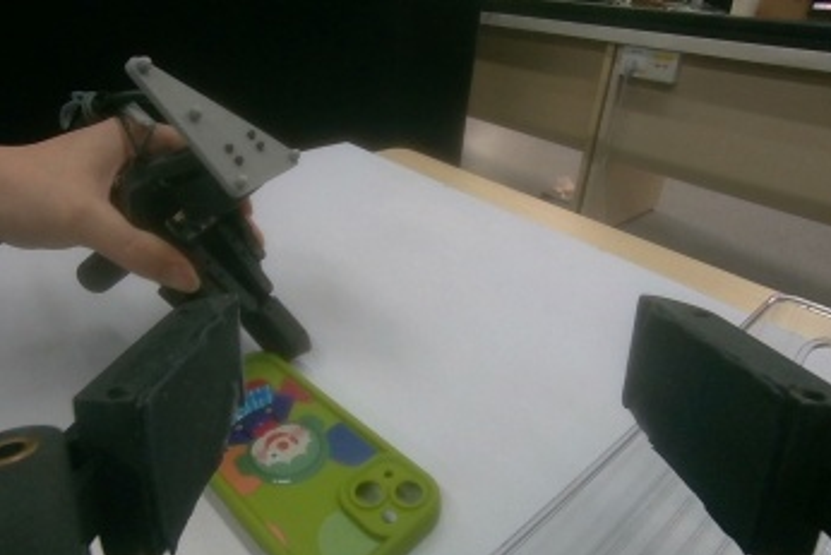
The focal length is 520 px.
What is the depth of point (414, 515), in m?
0.225
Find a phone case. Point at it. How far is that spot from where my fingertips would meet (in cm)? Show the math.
Where the fingertips would meet: at (430, 319), depth ≈ 11.2 cm
Phone case: at (330, 498), depth ≈ 23.3 cm
Ahead = object depth − fingertip depth = 23.3 − 11.2 = 12.1 cm
Right of the fingertips ≈ -3.5 cm
Down from the fingertips ≈ 8.7 cm
Straight-line distance = √(ahead² + right² + down²) = √(12.1² + (-3.5)² + 8.7²) = 15.3 cm
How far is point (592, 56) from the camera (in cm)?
162.0
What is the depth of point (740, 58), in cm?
133.3
